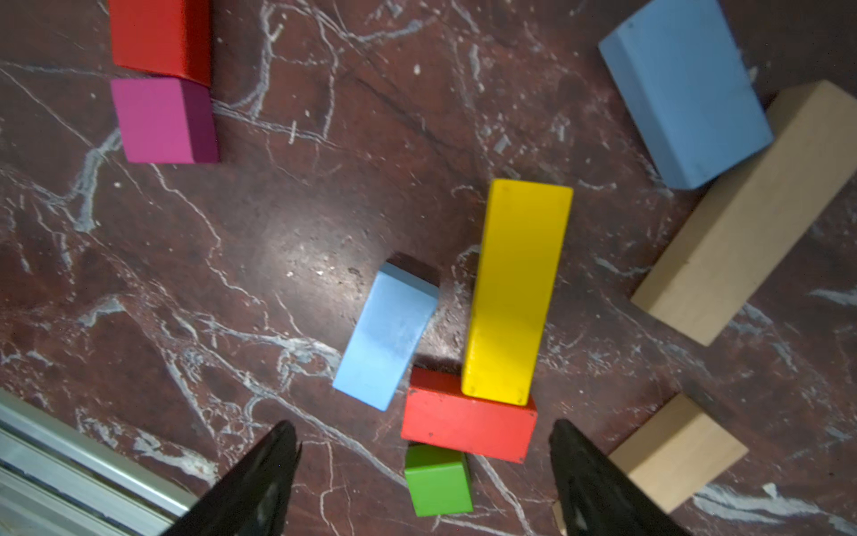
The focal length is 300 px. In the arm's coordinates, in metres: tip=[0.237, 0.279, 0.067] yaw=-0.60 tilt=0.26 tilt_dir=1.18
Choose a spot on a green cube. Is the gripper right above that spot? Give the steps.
Green cube: pixel (438, 480)
Going straight down, the gripper lands at: (430, 346)
Offset right in the picture ≈ 0.005 m
Offset up in the picture ≈ -0.063 m
Picture right, in the arm's axes = (cos(yaw), sin(yaw)) = (cos(-0.60), sin(-0.60)) = (0.825, -0.565)
Picture up, in the arm's axes = (-sin(yaw), cos(yaw)) = (0.565, 0.825)
Move = offset right · picture right + offset up · picture up = 0.005 · (0.825, -0.565) + (-0.063) · (0.565, 0.825) = (-0.031, -0.055) m
New position = tip + move = (0.237, 0.279) + (-0.031, -0.055) = (0.206, 0.224) m
Distance to move = √((-0.031)² + (-0.055)²) = 0.063 m
Lined up (within 0.02 m)? 0.063 ≥ 0.02, so no
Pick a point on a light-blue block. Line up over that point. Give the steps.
Light-blue block: pixel (385, 338)
Going straight down, the gripper lands at: (430, 346)
Offset right in the picture ≈ -0.019 m
Offset up in the picture ≈ 0.010 m
Picture right, in the arm's axes = (cos(yaw), sin(yaw)) = (cos(-0.60), sin(-0.60)) = (0.825, -0.565)
Picture up, in the arm's axes = (-sin(yaw), cos(yaw)) = (0.565, 0.825)
Move = offset right · picture right + offset up · picture up = -0.019 · (0.825, -0.565) + 0.010 · (0.565, 0.825) = (-0.010, 0.019) m
New position = tip + move = (0.237, 0.279) + (-0.010, 0.019) = (0.227, 0.298) m
Distance to move = √((-0.010)² + 0.019²) = 0.021 m
Lined up before moving (within 0.02 m)? 0.021 ≥ 0.02, so no
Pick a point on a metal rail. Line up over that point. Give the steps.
Metal rail: pixel (69, 463)
Going straight down, the gripper lands at: (430, 346)
Offset right in the picture ≈ -0.229 m
Offset up in the picture ≈ -0.089 m
Picture right, in the arm's axes = (cos(yaw), sin(yaw)) = (cos(-0.60), sin(-0.60)) = (0.825, -0.565)
Picture up, in the arm's axes = (-sin(yaw), cos(yaw)) = (0.565, 0.825)
Move = offset right · picture right + offset up · picture up = -0.229 · (0.825, -0.565) + (-0.089) · (0.565, 0.825) = (-0.239, 0.056) m
New position = tip + move = (0.237, 0.279) + (-0.239, 0.056) = (-0.002, 0.335) m
Distance to move = √((-0.239)² + 0.056²) = 0.245 m
Lined up before moving (within 0.02 m)? 0.245 ≥ 0.02, so no
